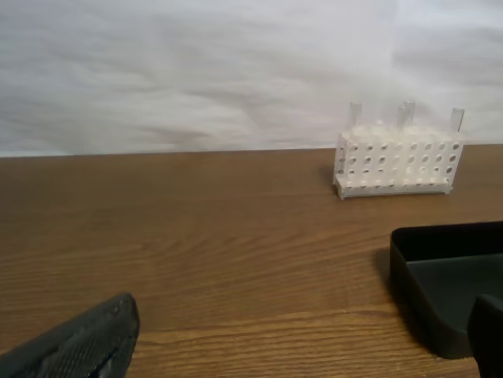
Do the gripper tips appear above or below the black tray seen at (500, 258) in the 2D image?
below
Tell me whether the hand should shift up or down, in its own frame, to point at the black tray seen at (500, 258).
down
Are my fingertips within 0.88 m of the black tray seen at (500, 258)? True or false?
true
